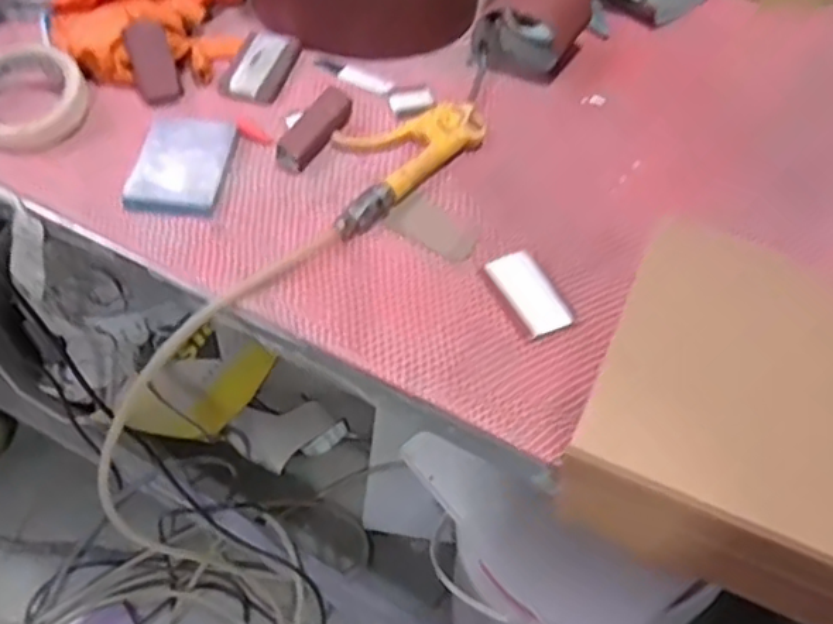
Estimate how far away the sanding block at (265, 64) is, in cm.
70.4
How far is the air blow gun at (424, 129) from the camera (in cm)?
66.0
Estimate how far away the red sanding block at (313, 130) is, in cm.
64.5
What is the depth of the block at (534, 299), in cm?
57.0
